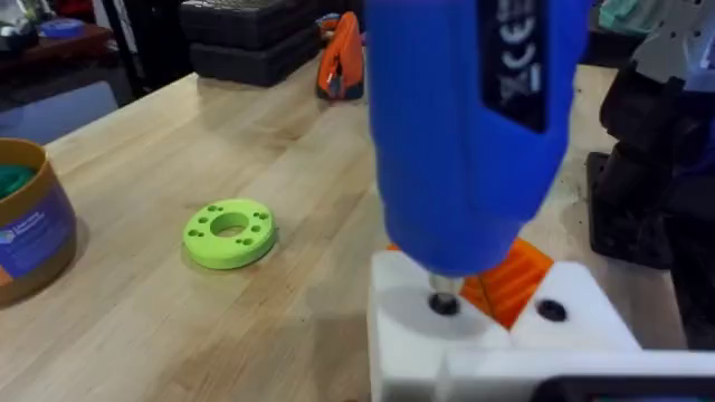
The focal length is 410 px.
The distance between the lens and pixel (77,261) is 15.3 inches.
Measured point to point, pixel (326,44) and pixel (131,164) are 20.9 inches apart.
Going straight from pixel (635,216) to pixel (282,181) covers 15.4 inches.
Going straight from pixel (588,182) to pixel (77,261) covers 22.3 inches.
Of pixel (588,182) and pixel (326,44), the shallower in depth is pixel (588,182).
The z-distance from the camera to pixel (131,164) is 20.7 inches.
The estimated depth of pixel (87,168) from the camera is 20.4 inches.
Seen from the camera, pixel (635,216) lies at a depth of 16.7 inches.
